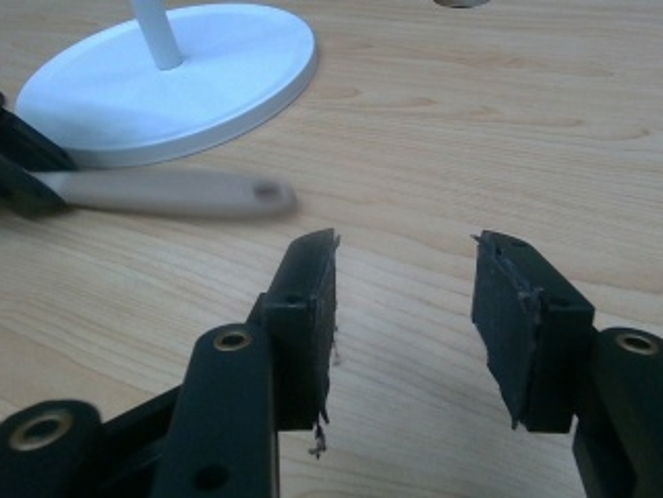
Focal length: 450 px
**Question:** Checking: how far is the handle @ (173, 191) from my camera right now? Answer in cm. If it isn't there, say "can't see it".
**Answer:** Relative to the camera, the handle @ (173, 191) sits at a depth of 22.5 cm.

